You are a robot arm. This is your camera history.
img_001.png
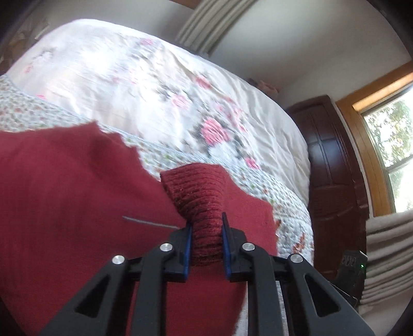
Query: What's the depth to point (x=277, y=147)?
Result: I'd estimate 75.0 centimetres.
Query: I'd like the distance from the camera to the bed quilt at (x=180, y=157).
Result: Maybe 37.7 centimetres.
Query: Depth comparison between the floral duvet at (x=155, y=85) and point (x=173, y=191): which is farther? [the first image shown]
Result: Probably the floral duvet at (x=155, y=85).
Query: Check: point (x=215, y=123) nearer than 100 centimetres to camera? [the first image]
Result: yes
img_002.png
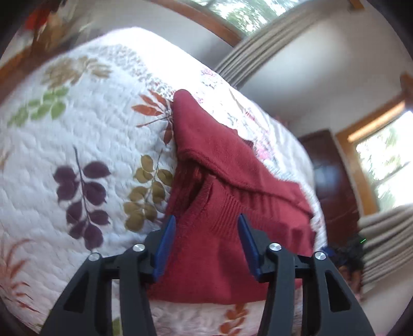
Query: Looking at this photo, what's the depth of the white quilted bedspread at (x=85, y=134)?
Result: It's about 13.5 centimetres away.
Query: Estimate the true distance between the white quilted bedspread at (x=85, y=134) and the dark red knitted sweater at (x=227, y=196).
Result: 22.1 centimetres
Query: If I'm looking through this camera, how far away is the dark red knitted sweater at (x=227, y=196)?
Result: The dark red knitted sweater at (x=227, y=196) sits about 25.5 centimetres away.
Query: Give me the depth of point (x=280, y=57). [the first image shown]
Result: Close to 112.0 centimetres.
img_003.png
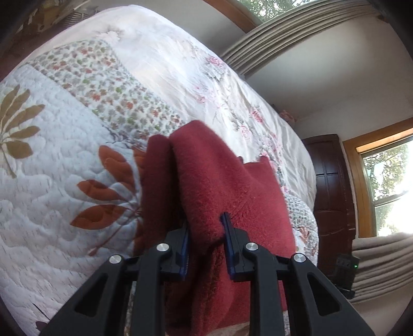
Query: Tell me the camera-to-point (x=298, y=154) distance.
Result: That's 102.7 centimetres.
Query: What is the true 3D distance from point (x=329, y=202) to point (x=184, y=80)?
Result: Roughly 134.7 centimetres in a straight line.
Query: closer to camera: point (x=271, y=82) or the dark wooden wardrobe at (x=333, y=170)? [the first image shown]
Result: The dark wooden wardrobe at (x=333, y=170), I think.
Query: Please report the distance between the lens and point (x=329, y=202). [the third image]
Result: About 102.4 centimetres from the camera.
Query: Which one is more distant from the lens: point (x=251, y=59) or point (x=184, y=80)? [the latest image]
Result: That's point (x=251, y=59).
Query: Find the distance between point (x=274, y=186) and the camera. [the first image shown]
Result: Close to 39.6 centimetres.
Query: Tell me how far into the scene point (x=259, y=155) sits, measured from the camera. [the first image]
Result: Roughly 68.5 centimetres from the viewpoint.
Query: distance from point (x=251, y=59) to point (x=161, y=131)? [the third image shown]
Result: Close to 143.8 centimetres.
